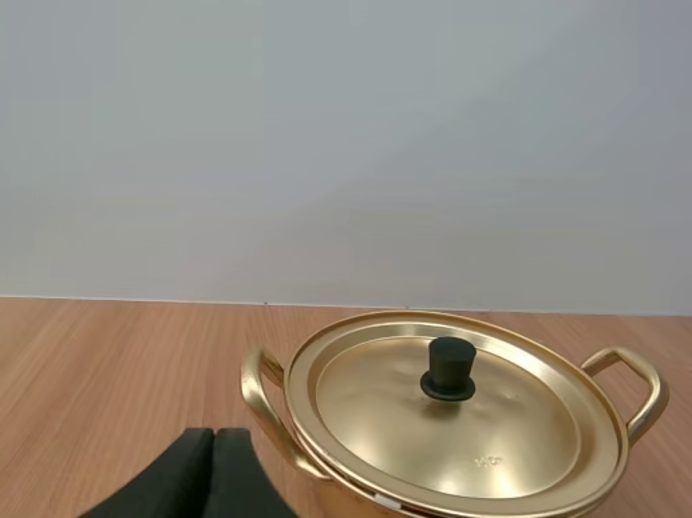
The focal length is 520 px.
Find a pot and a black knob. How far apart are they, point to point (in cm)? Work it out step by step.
Pot: pixel (453, 441), depth ≈ 24.4 cm
Black knob: pixel (446, 382), depth ≈ 26.3 cm
Offset in the image plane ≈ 2.6 cm
Depth offset = 26.3 - 24.4 = 1.9 cm
Total distance = sqrt(offset in the image plane^2 + depth offset^2) = sqrt(2.6^2 + 1.9^2) = 3.2 cm
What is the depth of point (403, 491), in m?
0.219
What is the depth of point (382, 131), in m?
0.432
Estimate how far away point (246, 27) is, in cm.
39.8
